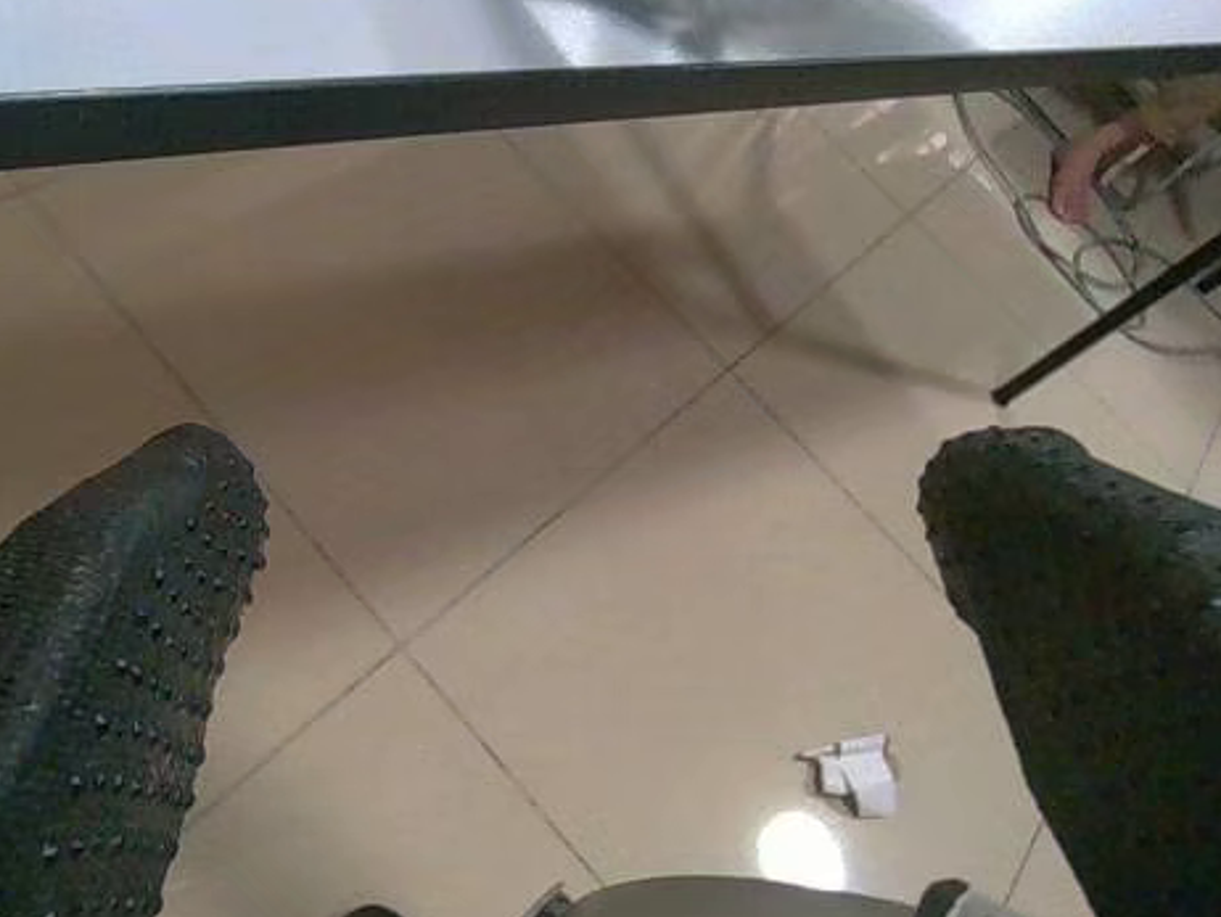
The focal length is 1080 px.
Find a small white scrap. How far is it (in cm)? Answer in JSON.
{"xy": [854, 772], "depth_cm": 98.4}
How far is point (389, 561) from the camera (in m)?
0.909
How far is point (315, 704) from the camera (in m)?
0.827
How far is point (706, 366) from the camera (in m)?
1.193
